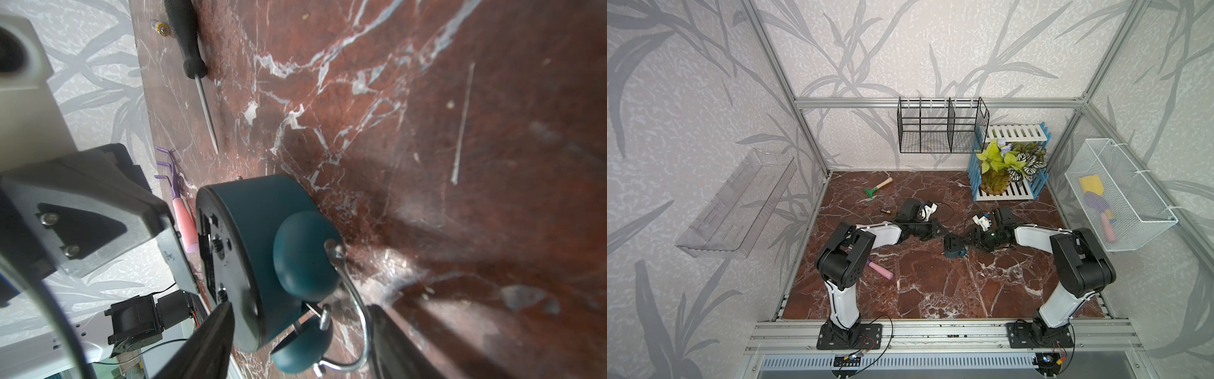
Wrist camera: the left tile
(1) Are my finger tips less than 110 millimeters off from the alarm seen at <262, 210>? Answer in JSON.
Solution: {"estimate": true}
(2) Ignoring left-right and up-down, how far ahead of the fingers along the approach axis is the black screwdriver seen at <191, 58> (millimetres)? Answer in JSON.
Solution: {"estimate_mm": 171}
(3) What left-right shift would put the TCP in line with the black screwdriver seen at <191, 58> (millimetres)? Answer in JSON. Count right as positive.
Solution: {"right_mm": -102}
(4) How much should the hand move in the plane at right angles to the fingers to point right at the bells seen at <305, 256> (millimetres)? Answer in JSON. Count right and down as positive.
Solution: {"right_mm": 3, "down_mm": -30}
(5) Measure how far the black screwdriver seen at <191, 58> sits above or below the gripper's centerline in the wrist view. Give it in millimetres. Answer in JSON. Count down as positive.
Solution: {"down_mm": -102}
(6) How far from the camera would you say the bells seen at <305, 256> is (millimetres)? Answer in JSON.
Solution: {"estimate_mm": 83}
